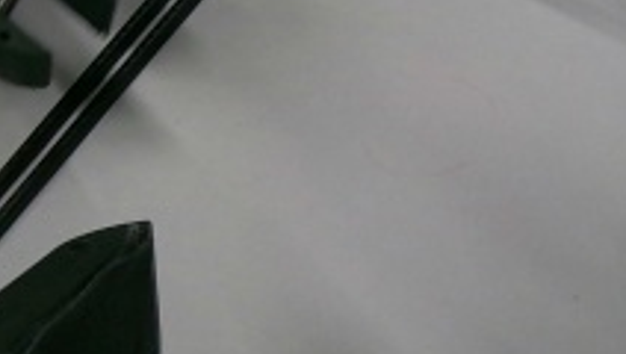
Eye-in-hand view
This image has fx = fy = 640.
Which is closer: the chopsticks near x=69, y=98, pixel x=470, y=205?
=> Pixel x=470, y=205
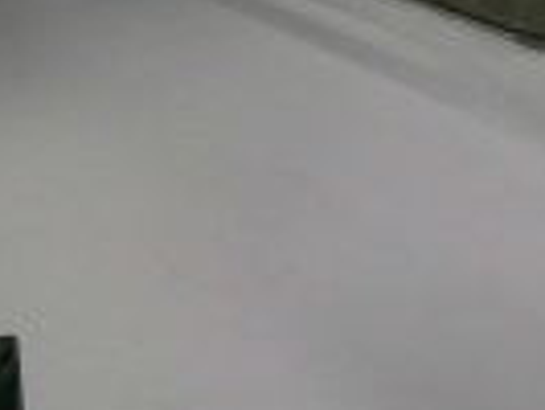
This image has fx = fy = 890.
Which is closer: pixel x=88, y=383, pixel x=22, y=129?
=> Pixel x=88, y=383
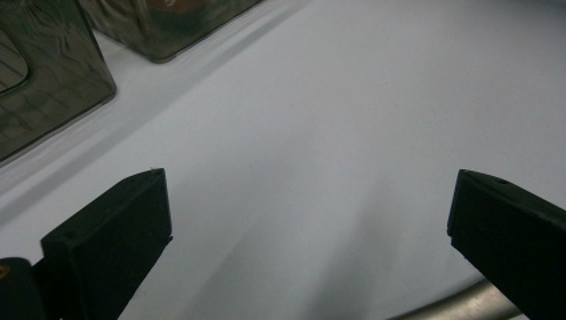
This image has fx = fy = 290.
Which is closer: pixel x=247, y=154, the spoon near x=459, y=302?
=> The spoon near x=459, y=302
